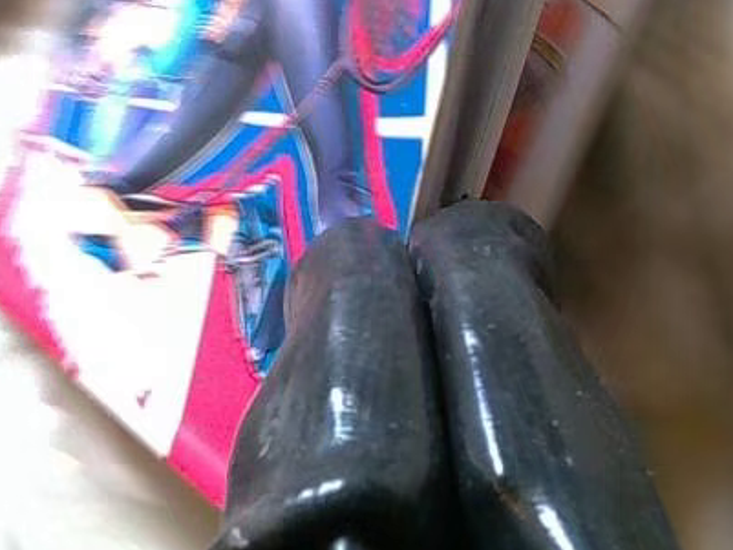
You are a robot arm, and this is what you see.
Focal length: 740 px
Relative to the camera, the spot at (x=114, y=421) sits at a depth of 18.0 cm.
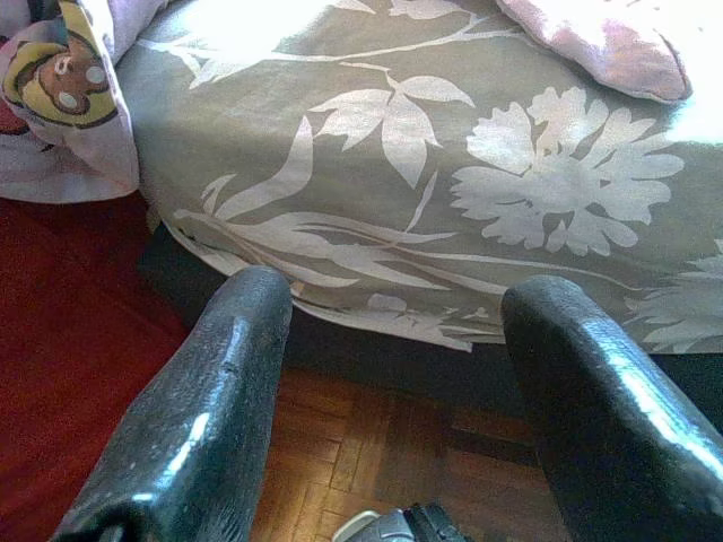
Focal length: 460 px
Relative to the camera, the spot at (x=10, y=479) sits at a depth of 42.7 cm.
